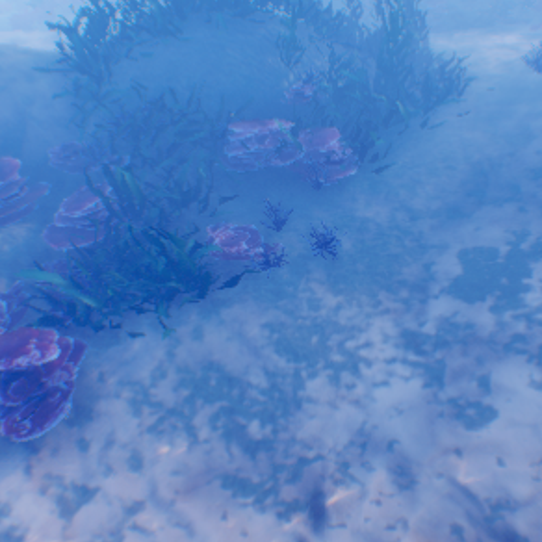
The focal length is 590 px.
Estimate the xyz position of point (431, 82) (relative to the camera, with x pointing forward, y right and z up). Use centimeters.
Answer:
(1300, 369, 431)

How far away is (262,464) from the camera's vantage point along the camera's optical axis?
7.38 metres

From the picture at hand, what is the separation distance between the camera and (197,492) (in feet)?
24.1

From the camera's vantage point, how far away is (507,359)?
7.12 m

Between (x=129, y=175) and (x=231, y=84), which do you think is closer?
(x=129, y=175)

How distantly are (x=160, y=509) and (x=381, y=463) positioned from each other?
264cm

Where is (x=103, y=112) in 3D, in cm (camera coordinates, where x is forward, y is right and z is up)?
(1175, -320, 312)

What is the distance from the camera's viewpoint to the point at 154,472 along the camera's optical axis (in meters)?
7.64

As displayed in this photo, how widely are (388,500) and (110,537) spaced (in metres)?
3.18

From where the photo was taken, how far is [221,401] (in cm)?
811

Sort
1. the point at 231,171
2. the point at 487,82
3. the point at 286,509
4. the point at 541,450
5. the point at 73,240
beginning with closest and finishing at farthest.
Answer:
the point at 541,450 < the point at 286,509 < the point at 73,240 < the point at 231,171 < the point at 487,82

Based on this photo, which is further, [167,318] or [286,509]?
[167,318]

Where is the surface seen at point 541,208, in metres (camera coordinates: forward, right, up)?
(8.54, 4.08, 0.95)

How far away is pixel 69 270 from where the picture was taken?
9.67m

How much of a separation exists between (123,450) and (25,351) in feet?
5.67

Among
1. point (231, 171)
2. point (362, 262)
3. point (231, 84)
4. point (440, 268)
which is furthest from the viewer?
point (231, 84)

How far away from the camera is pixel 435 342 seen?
770cm

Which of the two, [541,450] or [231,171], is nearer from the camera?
[541,450]

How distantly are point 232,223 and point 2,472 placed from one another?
16.1 ft

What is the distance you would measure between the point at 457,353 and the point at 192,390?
140 inches

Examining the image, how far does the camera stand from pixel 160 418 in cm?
807

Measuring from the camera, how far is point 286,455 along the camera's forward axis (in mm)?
7374

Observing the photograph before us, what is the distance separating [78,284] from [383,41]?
758 cm
